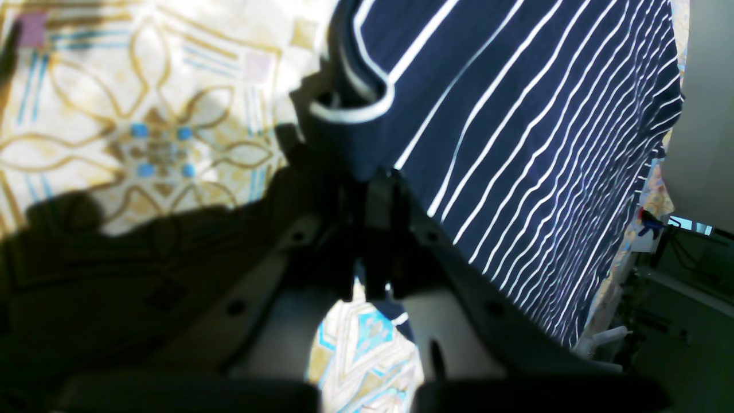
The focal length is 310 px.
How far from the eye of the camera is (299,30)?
3.24 inches

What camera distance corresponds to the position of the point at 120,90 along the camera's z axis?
6.4cm

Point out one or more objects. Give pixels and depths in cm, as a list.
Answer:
- shirt (516, 143): 18.1 cm

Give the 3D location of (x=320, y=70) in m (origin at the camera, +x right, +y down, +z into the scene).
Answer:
(-0.015, -0.039, 0.086)

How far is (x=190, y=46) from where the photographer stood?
69mm

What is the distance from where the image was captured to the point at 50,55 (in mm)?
56

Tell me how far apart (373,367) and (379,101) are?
0.128m

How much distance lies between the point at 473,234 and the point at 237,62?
15.3 cm

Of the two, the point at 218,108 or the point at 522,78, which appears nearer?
the point at 218,108

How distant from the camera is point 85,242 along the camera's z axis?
2.63 inches

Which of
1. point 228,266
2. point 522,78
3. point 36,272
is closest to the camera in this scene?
point 36,272

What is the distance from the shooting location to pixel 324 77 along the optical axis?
0.287ft

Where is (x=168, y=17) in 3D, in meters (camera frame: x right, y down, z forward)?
(-0.043, -0.041, 0.065)

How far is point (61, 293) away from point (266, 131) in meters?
0.058

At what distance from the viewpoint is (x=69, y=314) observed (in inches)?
2.70

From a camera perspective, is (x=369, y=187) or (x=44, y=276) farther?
(x=369, y=187)

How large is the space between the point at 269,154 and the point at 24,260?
55 millimetres

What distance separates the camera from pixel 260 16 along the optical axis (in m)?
0.075
